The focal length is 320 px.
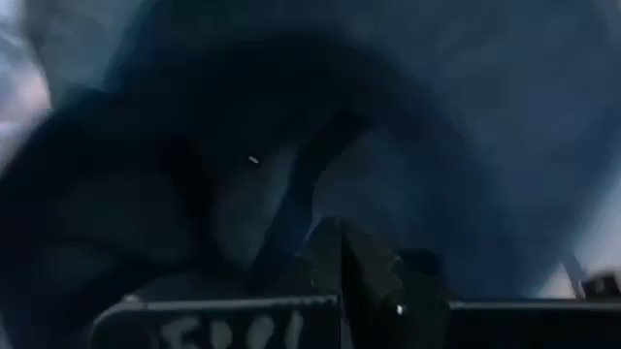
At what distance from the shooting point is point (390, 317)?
58mm

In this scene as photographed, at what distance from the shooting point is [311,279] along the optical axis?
0.212 feet

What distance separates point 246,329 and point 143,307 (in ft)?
0.04

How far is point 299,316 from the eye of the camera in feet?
0.12

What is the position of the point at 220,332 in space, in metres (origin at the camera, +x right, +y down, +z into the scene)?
(-0.011, 0.018, 0.036)

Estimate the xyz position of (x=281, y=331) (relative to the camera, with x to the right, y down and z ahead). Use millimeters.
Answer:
(-4, 18, 36)

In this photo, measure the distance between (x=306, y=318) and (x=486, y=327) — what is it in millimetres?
21

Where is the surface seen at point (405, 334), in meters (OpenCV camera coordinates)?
(0.015, 0.026, 0.052)

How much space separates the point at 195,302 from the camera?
3.5cm

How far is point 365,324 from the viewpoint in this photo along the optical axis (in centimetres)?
7.4

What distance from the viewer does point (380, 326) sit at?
0.208 ft

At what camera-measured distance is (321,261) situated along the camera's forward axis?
2.88 inches

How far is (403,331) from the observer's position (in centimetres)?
5.3

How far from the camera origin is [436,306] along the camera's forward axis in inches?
1.67
